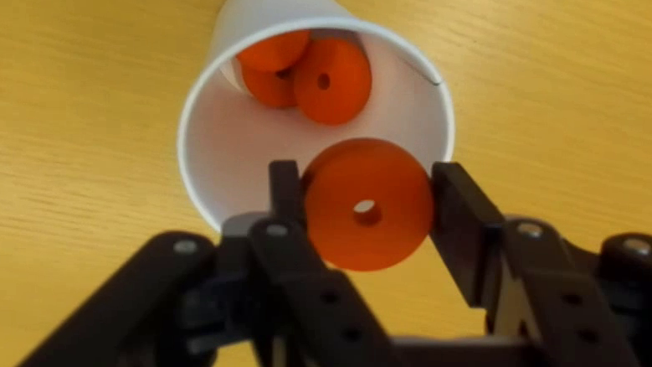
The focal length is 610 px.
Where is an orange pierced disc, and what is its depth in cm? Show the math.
Position in the image: (270, 56)
Edges: (243, 64), (308, 42)
Size in the image = sqrt((308 - 243)^2 + (64 - 42)^2) = 69 px
Physical size: about 3.0 cm
Distance = focal length * physical size / size in the image = 610 * 3.0 / 69 = 26.5 cm
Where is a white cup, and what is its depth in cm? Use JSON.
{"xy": [270, 16], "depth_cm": 18.6}
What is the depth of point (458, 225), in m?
0.146
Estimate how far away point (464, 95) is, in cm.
31.6
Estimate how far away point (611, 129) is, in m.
0.334
